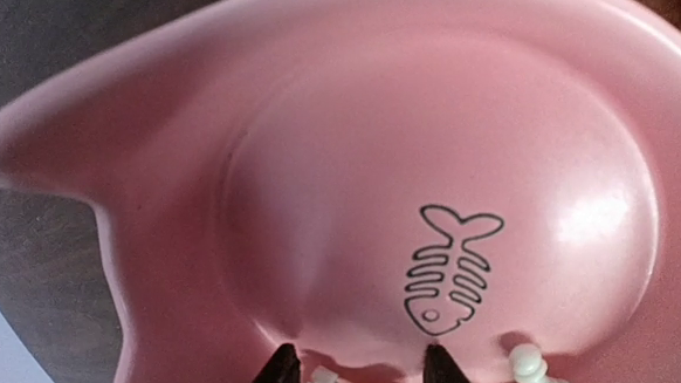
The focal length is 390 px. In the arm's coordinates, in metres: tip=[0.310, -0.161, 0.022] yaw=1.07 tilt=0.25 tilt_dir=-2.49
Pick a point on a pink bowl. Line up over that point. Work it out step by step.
Pink bowl: pixel (372, 158)
Going straight down, the gripper lands at: (366, 351)
Offset right in the image ≈ 0.001 m
Offset up in the image ≈ 0.055 m
Image right, in the arm's axes = (cos(yaw), sin(yaw)) = (cos(1.07), sin(1.07)) = (0.480, 0.877)
Image up, in the arm's axes = (-sin(yaw), cos(yaw)) = (-0.877, 0.480)
Move = offset right * image right + offset up * image up = 0.001 * (0.480, 0.877) + 0.055 * (-0.877, 0.480) = (-0.048, 0.027) m
Goal = tip + move = (0.310, -0.161) + (-0.048, 0.027) = (0.262, -0.134) m
Length of the move = sqrt((-0.048)^2 + 0.027^2) = 0.055 m
Lined up already (within 0.02 m)? 0.055 >= 0.02, so no
